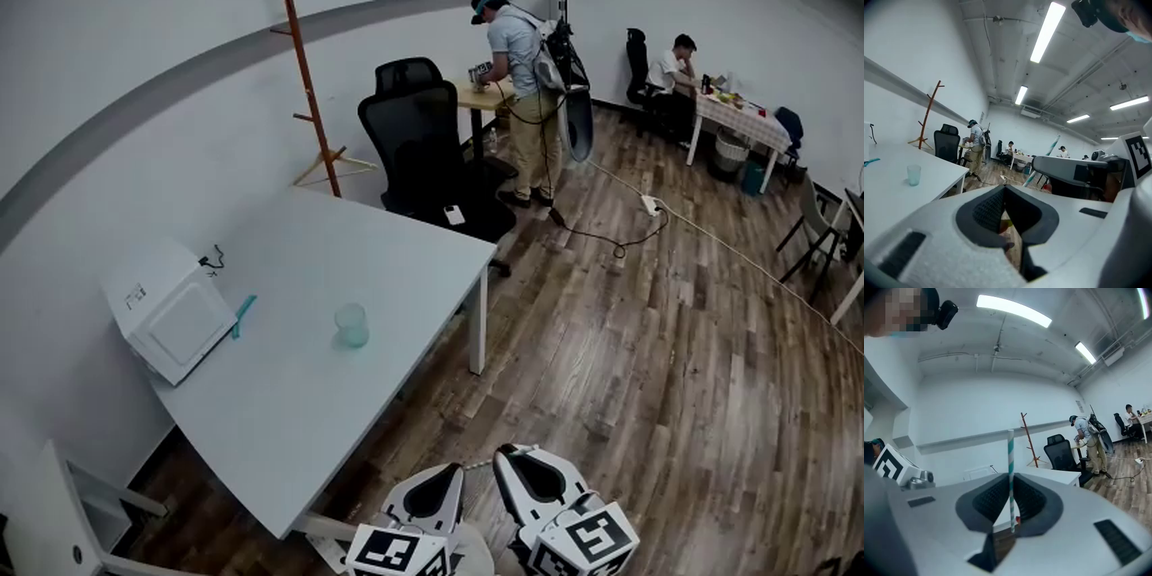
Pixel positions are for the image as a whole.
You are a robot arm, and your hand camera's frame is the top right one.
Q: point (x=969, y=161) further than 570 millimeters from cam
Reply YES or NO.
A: YES.
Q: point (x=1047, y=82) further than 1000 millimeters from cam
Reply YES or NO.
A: YES.
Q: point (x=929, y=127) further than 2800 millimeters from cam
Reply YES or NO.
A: NO.
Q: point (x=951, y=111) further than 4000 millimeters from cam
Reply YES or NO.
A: NO.
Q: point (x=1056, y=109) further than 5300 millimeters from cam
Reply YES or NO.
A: NO.
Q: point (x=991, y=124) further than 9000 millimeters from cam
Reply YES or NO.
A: NO.
